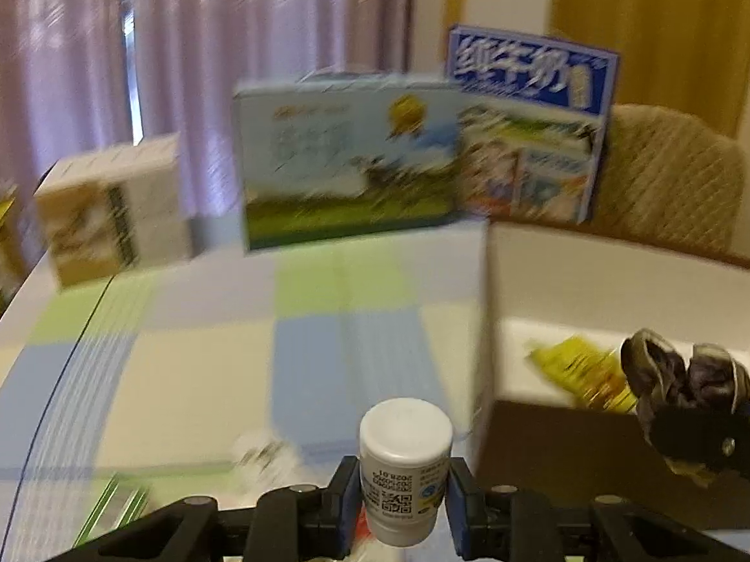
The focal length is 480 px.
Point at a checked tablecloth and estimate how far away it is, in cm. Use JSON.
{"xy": [224, 353], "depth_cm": 42.4}
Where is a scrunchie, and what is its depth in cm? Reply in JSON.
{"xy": [683, 379], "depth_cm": 16.5}
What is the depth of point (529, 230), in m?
0.423
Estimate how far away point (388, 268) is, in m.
0.553
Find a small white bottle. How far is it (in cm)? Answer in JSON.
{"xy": [404, 468], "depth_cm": 12.5}
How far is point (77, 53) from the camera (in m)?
0.973
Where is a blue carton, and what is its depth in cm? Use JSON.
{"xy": [531, 128], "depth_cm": 57.7}
